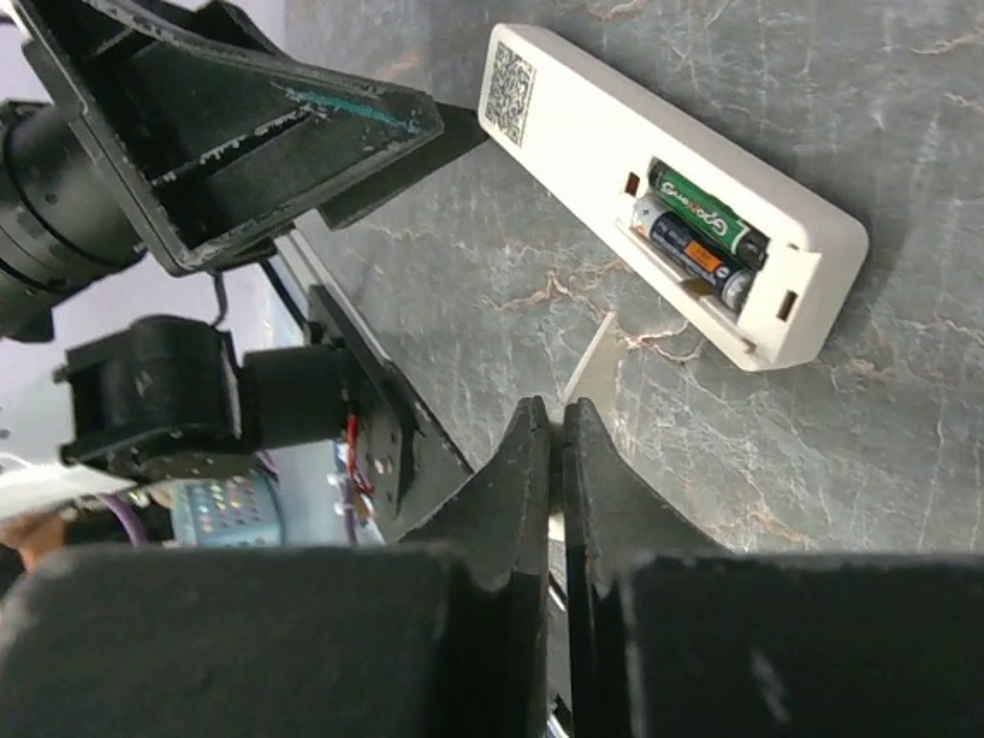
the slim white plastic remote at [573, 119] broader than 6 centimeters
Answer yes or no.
No

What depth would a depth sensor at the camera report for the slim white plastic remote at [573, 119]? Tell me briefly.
The camera is separated from the slim white plastic remote at [573, 119] by 20.6 centimeters.

